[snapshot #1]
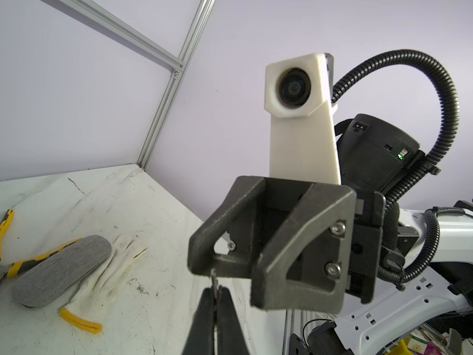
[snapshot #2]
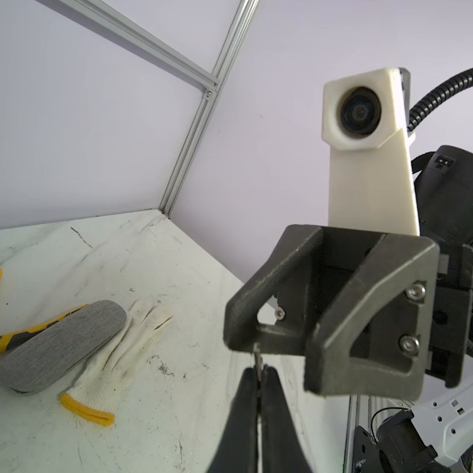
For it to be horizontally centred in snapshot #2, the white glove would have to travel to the right.
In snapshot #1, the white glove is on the left.
